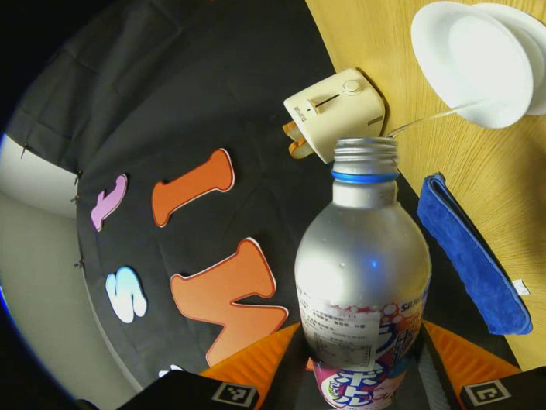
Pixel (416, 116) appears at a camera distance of 31.6 cm.
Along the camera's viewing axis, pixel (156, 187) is 69.9 cm out.
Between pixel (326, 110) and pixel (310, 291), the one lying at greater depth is pixel (326, 110).
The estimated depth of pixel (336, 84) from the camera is 42.8 cm.
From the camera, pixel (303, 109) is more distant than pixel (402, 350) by 36.3 cm.
